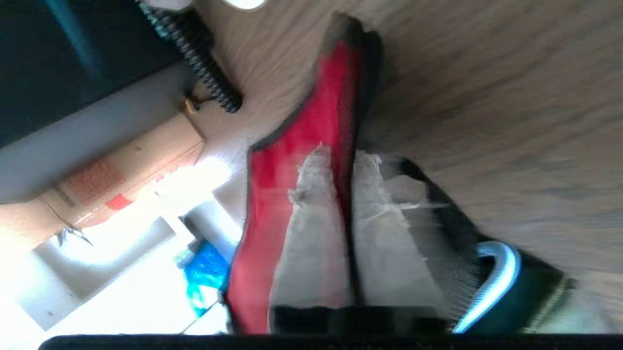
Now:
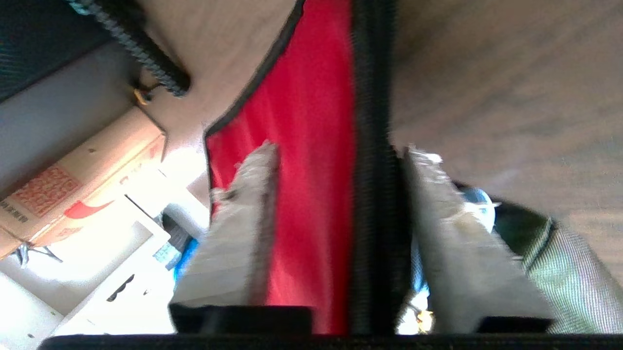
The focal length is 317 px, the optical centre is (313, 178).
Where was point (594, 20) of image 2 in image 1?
[620, 111]
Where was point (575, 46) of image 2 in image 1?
[602, 130]
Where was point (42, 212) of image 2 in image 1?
[87, 200]
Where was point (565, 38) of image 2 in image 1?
[594, 121]
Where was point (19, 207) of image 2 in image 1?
[70, 194]
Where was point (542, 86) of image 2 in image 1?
[571, 157]
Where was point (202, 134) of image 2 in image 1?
[247, 148]
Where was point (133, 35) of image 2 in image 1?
[200, 57]
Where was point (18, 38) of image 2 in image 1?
[109, 52]
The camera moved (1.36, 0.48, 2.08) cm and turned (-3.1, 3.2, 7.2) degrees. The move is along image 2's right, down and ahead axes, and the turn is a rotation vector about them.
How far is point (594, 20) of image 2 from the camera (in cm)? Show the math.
Same point in image 1: (620, 111)
Lens distortion: small
Corrected for the turn = (620, 111) rotated by (3.1, -3.2, -7.2) degrees = (581, 61)
Shift in y = 61 - 20 = 41 px
Pixels from centre = 61 - 178 = -117 px
Depth = (focal length * move down - pixels from centre * move ahead) / shift = (317 * 0.48 - (-117) * 2.08) / 41 = (152.16 - (-243.36)) / 41 = 395.52 / 41 = 9.6 cm
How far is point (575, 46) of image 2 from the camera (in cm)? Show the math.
Same point in image 1: (602, 130)
Lens distortion: small
Corrected for the turn = (602, 130) rotated by (3.1, -3.2, -7.2) degrees = (566, 81)
Shift in y = 81 - 46 = 35 px
Pixels from centre = 81 - 178 = -97 px
Depth = (focal length * move down - pixels from centre * move ahead) / shift = (317 * 0.48 - (-97) * 2.08) / 35 = (152.16 - (-201.76)) / 35 = 353.92 / 35 = 10.1 cm
